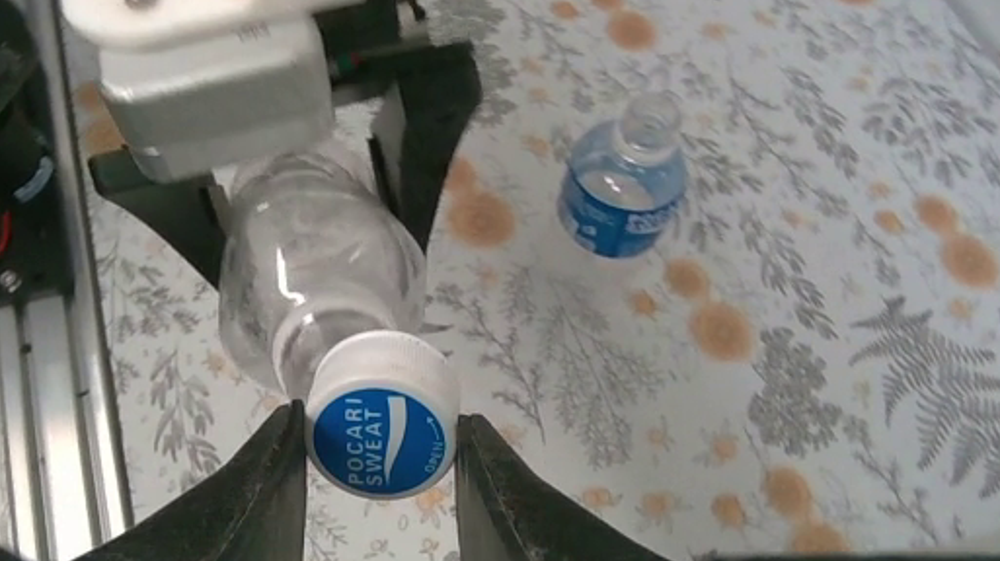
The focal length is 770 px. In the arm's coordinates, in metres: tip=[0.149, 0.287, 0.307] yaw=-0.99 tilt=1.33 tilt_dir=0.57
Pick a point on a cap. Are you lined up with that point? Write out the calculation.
Cap: pixel (384, 427)
Spot straight below the gripper: (384, 428)
Offset right in the picture ≈ -0.001 m
Offset up in the picture ≈ -0.004 m
Picture right, in the arm's axes = (cos(yaw), sin(yaw)) = (cos(-0.99), sin(-0.99)) = (0.549, -0.836)
Picture up, in the arm's axes = (-sin(yaw), cos(yaw)) = (0.836, 0.549)
Move = offset right × picture right + offset up × picture up = -0.001 × (0.549, -0.836) + (-0.004) × (0.836, 0.549) = (-0.004, -0.001) m
Goal = tip + move = (0.149, 0.287) + (-0.004, -0.001) = (0.145, 0.286) m
Distance to move = √((-0.004)² + (-0.001)²) = 0.004 m
Lined up (within 0.02 m)? 0.004 < 0.02, so yes
